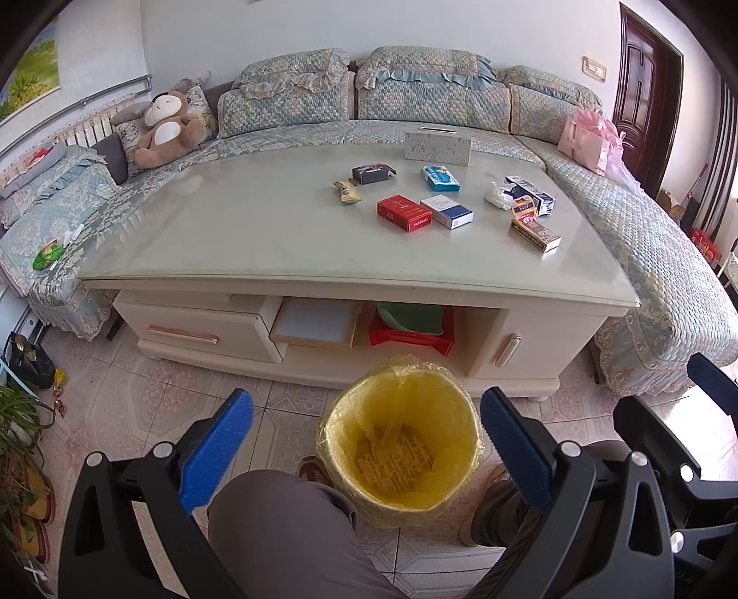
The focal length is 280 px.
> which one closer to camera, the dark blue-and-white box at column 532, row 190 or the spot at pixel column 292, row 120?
The dark blue-and-white box at column 532, row 190
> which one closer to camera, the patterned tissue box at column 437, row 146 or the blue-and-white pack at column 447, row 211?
The blue-and-white pack
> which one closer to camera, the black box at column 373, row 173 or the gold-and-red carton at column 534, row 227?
The gold-and-red carton
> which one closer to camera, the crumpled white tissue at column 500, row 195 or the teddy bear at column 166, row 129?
The crumpled white tissue
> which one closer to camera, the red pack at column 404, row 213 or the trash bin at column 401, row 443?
The red pack
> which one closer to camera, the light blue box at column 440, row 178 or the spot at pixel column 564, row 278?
The spot at pixel column 564, row 278
